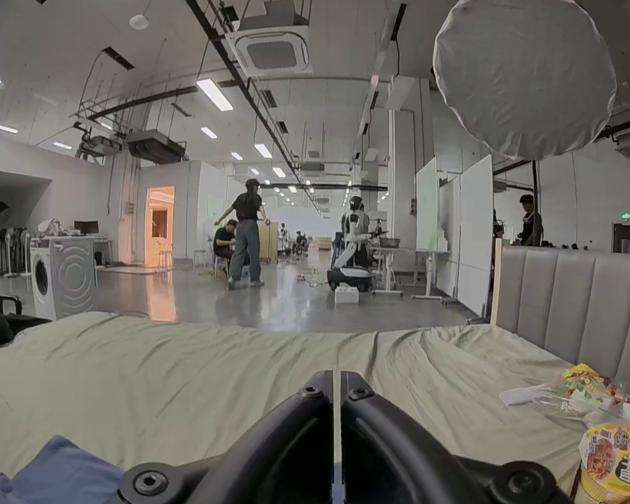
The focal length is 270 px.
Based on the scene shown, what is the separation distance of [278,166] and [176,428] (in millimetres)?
8117

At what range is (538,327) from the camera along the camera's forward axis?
0.660 m

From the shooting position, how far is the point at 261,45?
2.618m

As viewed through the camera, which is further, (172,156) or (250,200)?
(172,156)

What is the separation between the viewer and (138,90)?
485.5 centimetres

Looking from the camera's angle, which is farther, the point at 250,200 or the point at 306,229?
the point at 306,229

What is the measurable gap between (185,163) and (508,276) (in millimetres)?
7882

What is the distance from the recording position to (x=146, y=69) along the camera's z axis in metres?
4.207

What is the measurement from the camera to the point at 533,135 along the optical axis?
0.823m

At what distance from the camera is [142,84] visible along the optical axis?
4691 millimetres

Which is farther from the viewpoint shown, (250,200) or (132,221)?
(132,221)

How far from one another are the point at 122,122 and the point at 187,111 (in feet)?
6.446

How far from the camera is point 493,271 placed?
2276mm

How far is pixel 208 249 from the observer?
7.041 m

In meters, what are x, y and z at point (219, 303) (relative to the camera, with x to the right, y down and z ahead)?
(-1.328, 0.699, 3.494)

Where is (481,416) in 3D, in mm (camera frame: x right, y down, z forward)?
(337, 339, 401)

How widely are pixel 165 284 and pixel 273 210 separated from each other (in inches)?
151.16

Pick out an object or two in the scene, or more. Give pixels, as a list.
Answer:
- yellow noodle cup lid (622, 461)
